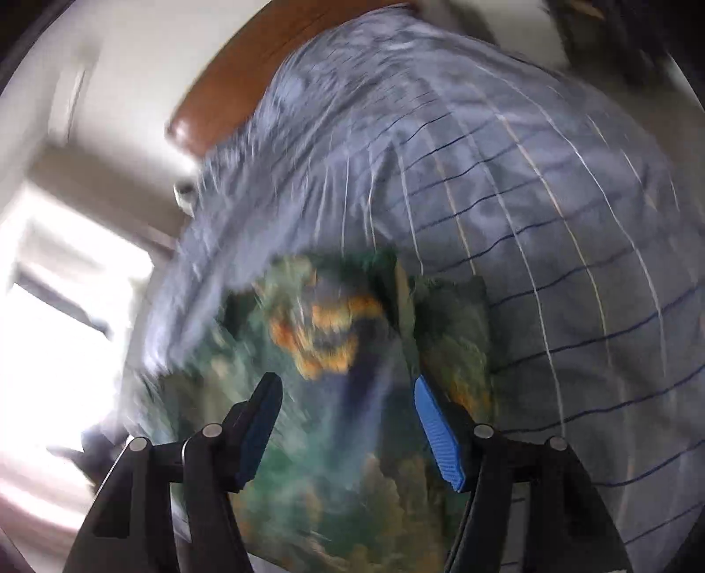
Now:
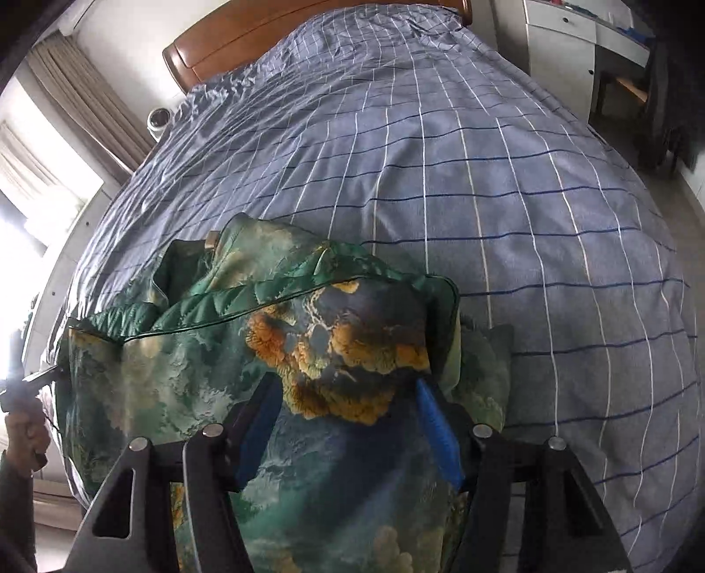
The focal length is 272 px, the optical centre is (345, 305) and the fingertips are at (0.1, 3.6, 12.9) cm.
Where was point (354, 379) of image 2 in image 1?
[330, 341]
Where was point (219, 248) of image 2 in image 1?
[263, 285]
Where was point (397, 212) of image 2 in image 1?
[388, 218]
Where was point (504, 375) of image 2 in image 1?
[474, 316]
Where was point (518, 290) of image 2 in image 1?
[493, 246]
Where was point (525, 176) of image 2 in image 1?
[485, 144]
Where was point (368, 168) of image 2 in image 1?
[362, 189]
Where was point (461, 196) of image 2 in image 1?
[434, 185]
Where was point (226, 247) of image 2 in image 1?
[266, 282]
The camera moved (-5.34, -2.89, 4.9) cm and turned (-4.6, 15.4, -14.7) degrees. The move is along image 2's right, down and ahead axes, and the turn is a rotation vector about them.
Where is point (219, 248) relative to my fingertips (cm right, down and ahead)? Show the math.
In image 1: (263, 285)
Lens distortion: too large to triangulate
Estimated depth ≈ 28.4 cm
Right of the camera ≈ -14.5 cm
Down from the camera ≈ -6.5 cm
Offset = (right, down, depth) - fingertips = (-14.5, -6.5, 28.4) - (0.1, 3.6, 12.9) = (-14.6, -10.1, 15.5) cm
Is that point where the fingertips would close? no
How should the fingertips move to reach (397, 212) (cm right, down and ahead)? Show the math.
In image 1: (388, 218)
Lens distortion: small
Without the rotation = (388, 218) rotated by (4.6, -15.4, 14.7) degrees = (339, 200)
Parallax in x = 339 - 397 = -58 px
Pixels from centre = 339 - 345 = -6 px
Depth = (focal length × move right - pixels from centre × move ahead) / parallax = (272 × (-5.34) - (-6) × 4.9) / (-58) = (-1452.48 - (-29.4)) / (-58) = -1423.08 / (-58) = 24.5 cm
Right of the camera ≈ 4.9 cm
Down from the camera ≈ -8.8 cm
Offset = (right, down, depth) - fingertips = (4.9, -8.8, 24.5) - (0.1, 3.6, 12.9) = (4.8, -12.4, 11.6) cm
Is that point where the fingertips would close? no
